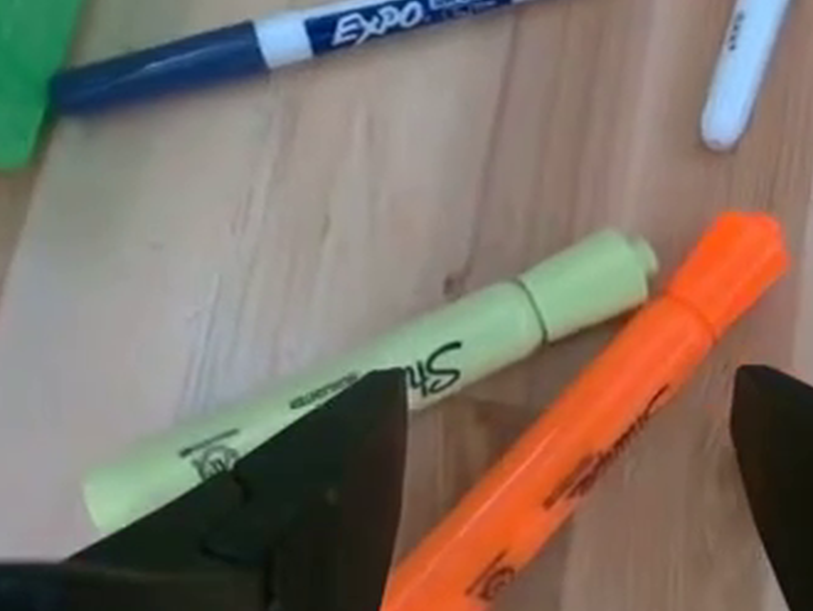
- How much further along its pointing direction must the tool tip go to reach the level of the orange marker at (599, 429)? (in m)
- Approximately 0.042m.
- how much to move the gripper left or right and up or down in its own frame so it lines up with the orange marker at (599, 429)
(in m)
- Right by 0.009m; down by 0.029m.
